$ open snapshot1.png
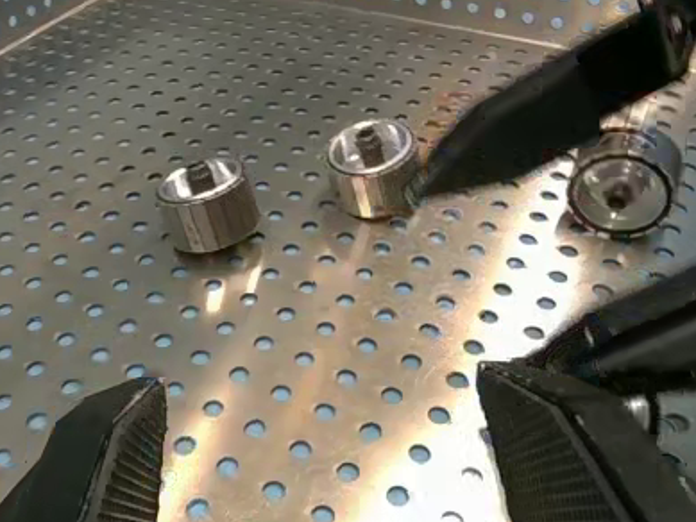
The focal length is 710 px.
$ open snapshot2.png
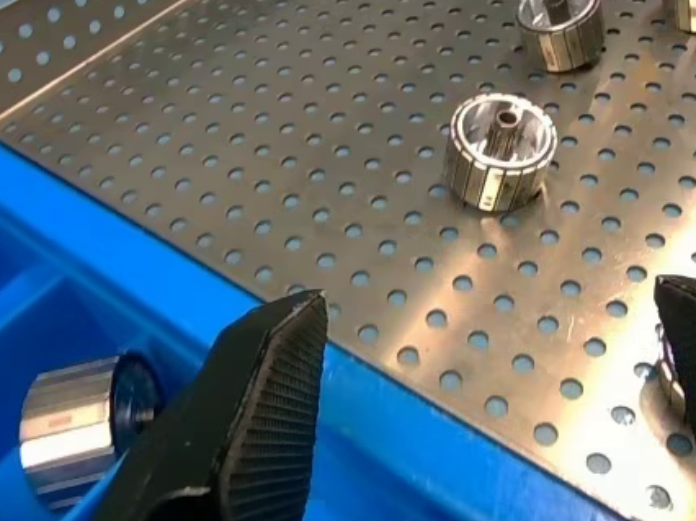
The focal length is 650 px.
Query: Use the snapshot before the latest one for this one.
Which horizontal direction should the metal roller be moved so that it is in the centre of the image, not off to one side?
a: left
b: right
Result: b
